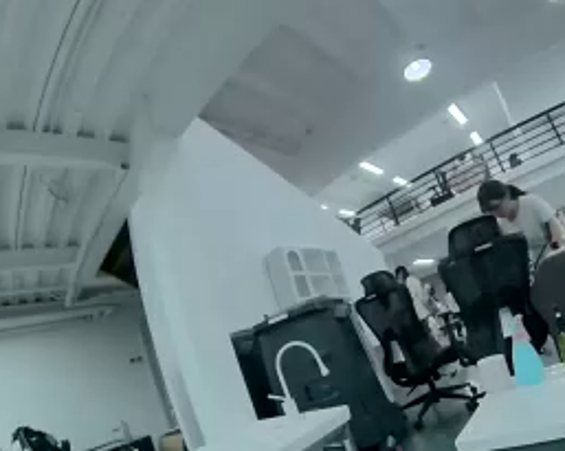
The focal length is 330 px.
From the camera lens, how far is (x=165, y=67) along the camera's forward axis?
1.94m

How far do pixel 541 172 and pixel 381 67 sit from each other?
3.72 meters

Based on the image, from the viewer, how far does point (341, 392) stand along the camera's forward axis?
1.60m

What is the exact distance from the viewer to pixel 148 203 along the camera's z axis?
82.18 inches

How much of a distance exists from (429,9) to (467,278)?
18.648 ft

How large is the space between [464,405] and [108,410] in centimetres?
441.6

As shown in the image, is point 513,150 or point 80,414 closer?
point 80,414

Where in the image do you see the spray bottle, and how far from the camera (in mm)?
(524,364), 652 mm

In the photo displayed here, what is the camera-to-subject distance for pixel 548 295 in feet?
4.04

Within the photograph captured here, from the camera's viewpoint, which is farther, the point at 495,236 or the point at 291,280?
the point at 291,280

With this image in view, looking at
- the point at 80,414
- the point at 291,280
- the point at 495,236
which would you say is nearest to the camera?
the point at 495,236

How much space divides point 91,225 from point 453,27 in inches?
254.14

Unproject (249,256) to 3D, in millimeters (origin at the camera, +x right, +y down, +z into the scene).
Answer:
(-337, 304, 3441)

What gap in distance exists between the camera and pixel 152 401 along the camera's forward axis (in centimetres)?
437.2

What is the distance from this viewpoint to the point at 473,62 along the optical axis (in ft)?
19.61

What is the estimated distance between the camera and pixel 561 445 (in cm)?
35.4

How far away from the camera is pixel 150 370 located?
4605 mm

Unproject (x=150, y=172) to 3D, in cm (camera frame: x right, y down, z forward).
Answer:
(-81.8, -33.9, 214.5)
